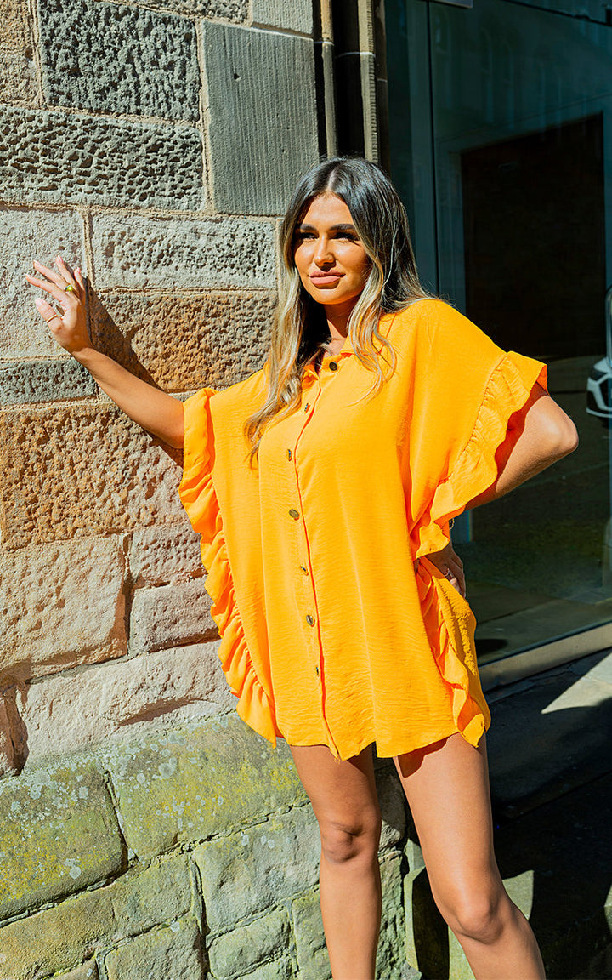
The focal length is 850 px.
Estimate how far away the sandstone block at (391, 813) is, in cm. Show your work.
Endpoints: (386, 765), (390, 848)
Actual span ≈ 24.5 cm
Apparent span = √((390 − 386)² + (848 − 765)²) = 83 px
Distance from the camera = focal length × actual span ÷ apparent span = 850 × 24.5 ÷ 83 = 250.9 cm
